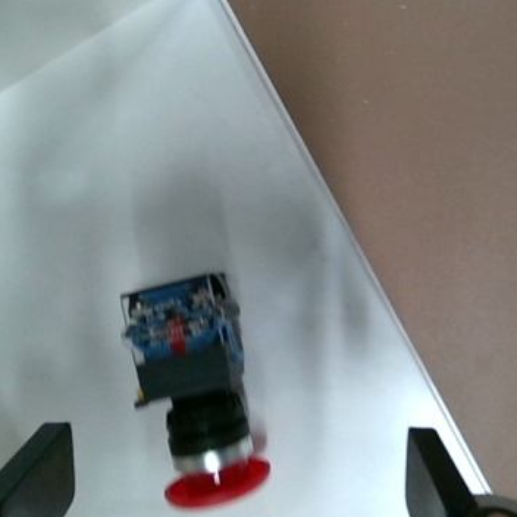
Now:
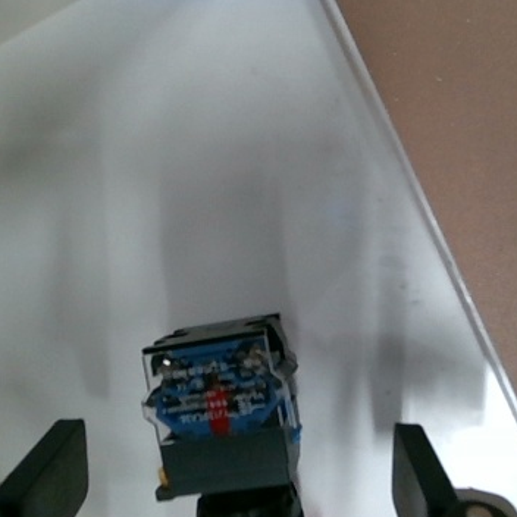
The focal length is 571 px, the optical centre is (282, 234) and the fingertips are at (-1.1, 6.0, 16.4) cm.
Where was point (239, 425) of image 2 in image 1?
[192, 346]
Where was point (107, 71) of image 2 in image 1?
[90, 101]
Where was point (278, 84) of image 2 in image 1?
[214, 105]
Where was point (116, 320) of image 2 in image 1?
[103, 286]
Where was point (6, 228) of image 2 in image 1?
[18, 223]
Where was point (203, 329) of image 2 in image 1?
[166, 282]
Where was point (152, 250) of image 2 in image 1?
[127, 231]
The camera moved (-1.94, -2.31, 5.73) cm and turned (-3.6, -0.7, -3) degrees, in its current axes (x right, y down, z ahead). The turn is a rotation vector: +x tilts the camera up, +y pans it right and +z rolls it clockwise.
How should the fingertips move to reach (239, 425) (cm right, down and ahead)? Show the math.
Match in image 1: (192, 346)
Lens distortion: small
Corrected for the turn = (192, 346) rotated by (3.6, 0.7, 3) degrees = (195, 304)
Parallax in y = 304 - 425 = -121 px
Pixels from centre = 304 - 234 = 70 px
Depth = (focal length * move down - pixels from centre * move ahead) / parallax = (571 * (-2.31) - 70 * 5.73) / (-121) = (-1319.01 - 401.1) / (-121) = -1720.11 / (-121) = 14.2 cm
Right of the camera = (x - centre x) * depth / focal length = (239 - 282) * 14.2 / 571 = -1.1 cm
Down from the camera = (y - centre y) * depth / focal length = (425 - 234) * 14.2 / 571 = 4.7 cm
Offset = (right, down, depth) - fingertips = (-1.1, 4.7, 14.2) - (-1.1, 6.0, 16.4) = (0.0, -1.3, -2.2) cm
Between the fingers? maybe
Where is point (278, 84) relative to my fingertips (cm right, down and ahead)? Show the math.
Match in image 1: (214, 105)
Lens distortion: small
Corrected for the turn = (214, 105) rotated by (3.6, 0.7, 3) degrees = (228, 64)
Parallax in x = 228 - 278 = -50 px
Pixels from centre = 228 - 282 = -54 px
Depth = (focal length * move right - pixels from centre * move ahead) / parallax = (571 * (-1.94) - (-54) * 5.73) / (-50) = (-1107.74 - (-309.42)) / (-50) = -798.32 / (-50) = 16.0 cm
Right of the camera = (x - centre x) * depth / focal length = (278 - 282) * 16.0 / 571 = -0.1 cm
Down from the camera = (y - centre y) * depth / focal length = (84 - 234) * 16.0 / 571 = -4.2 cm
Offset = (right, down, depth) - fingertips = (-0.1, -4.2, 16.0) - (-1.1, 6.0, 16.4) = (1.0, -10.2, -0.4) cm
Between the fingers? no
